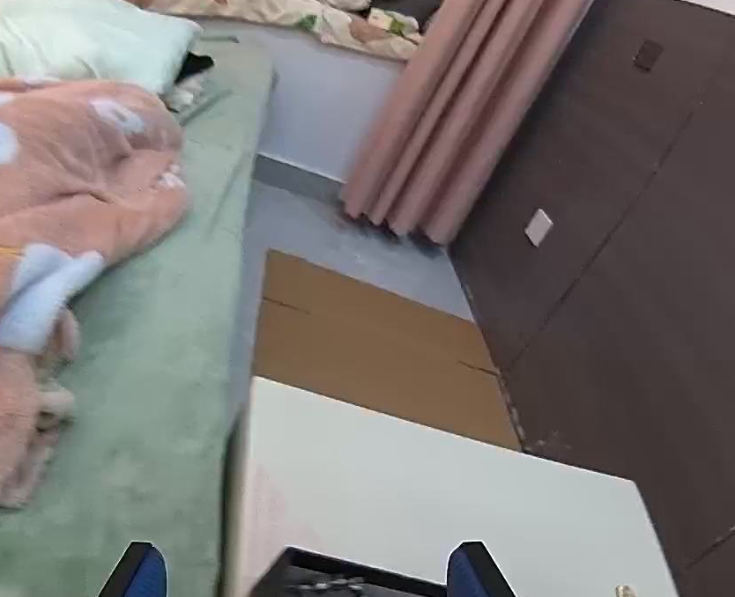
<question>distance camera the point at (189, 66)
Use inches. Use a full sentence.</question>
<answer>Along the camera's viewing axis, the point at (189, 66) is 34 in out.</answer>
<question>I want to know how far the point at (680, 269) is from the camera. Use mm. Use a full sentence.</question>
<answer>In this image, the depth of the point at (680, 269) is roughly 1002 mm.</answer>
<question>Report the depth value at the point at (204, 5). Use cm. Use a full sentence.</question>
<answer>From where the picture was taken, the point at (204, 5) is about 147 cm away.</answer>
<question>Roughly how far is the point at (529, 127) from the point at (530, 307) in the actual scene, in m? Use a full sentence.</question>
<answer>The segment joining the point at (529, 127) and the point at (530, 307) has a length of 0.68 m.</answer>
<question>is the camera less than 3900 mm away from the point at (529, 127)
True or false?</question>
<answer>True</answer>
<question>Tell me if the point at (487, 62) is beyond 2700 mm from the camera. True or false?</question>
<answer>False</answer>
